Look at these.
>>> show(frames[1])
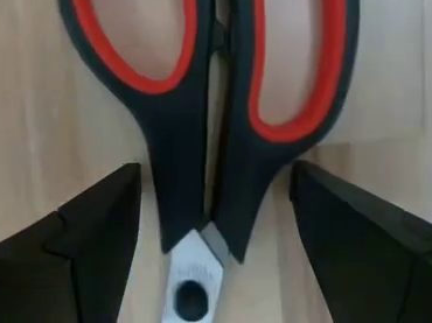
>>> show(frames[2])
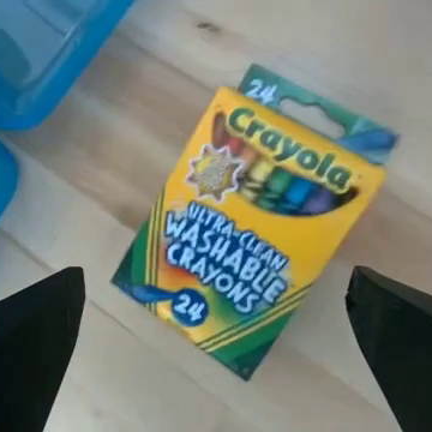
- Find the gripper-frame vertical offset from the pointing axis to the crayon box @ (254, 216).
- Up: 0.003 m
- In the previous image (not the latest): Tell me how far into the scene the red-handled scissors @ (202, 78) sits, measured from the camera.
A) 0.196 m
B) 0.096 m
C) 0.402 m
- B
